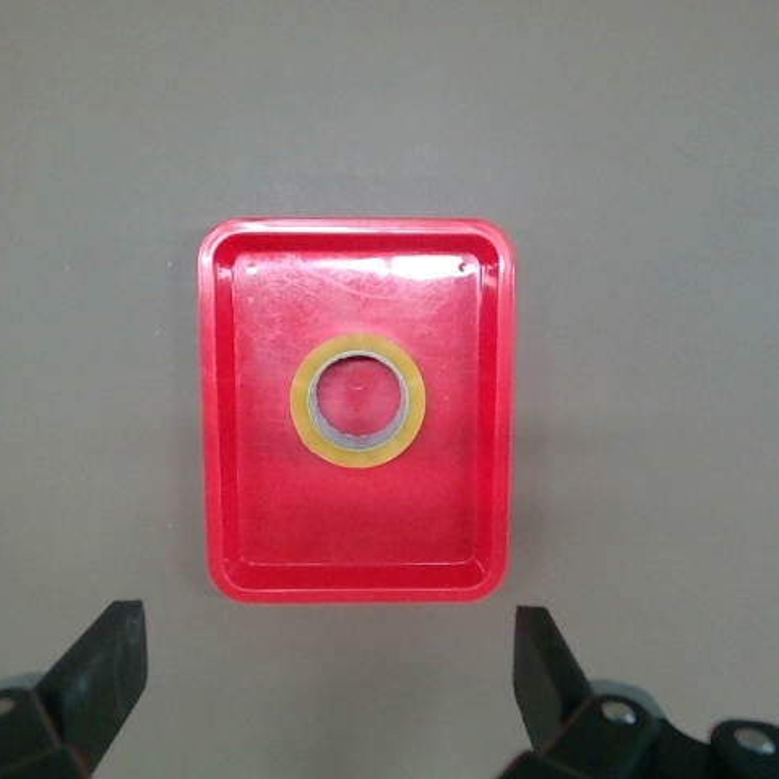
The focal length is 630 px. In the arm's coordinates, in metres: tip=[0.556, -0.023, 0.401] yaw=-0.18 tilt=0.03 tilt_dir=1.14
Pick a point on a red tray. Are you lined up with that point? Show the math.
Red tray: pixel (357, 477)
Spot straight below the gripper: (357, 421)
Error right in the image ≈ -0.001 m
Error up in the image ≈ -0.051 m
Image right, in the arm's axes = (cos(yaw), sin(yaw)) = (cos(-0.18), sin(-0.18)) = (0.984, -0.179)
Image up, in the arm's axes = (-sin(yaw), cos(yaw)) = (0.179, 0.984)
Move = error right × image right + error up × image up = -0.001 × (0.984, -0.179) + (-0.051) × (0.179, 0.984) = (-0.010, -0.050) m
New position = tip + move = (0.556, -0.023) + (-0.010, -0.050) = (0.546, -0.073) m
Length of the move = √((-0.010)² + (-0.050)²) = 0.051 m
Lined up (within 0.02 m)? 0.051 ≥ 0.02, so no
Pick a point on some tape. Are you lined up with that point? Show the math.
Tape: pixel (338, 447)
Spot straight below the gripper: (357, 421)
Error right in the image ≈ -0.016 m
Error up in the image ≈ -0.014 m
Image right, in the arm's axes = (cos(yaw), sin(yaw)) = (cos(-0.18), sin(-0.18)) = (0.984, -0.179)
Image up, in the arm's axes = (-sin(yaw), cos(yaw)) = (0.179, 0.984)
Move = error right × image right + error up × image up = -0.016 × (0.984, -0.179) + (-0.014) × (0.179, 0.984) = (-0.018, -0.011) m
New position = tip + move = (0.556, -0.023) + (-0.018, -0.011) = (0.538, -0.034) m
Length of the move = √((-0.018)² + (-0.011)²) = 0.021 m
Lined up (within 0.02 m)? 0.021 ≥ 0.02, so no
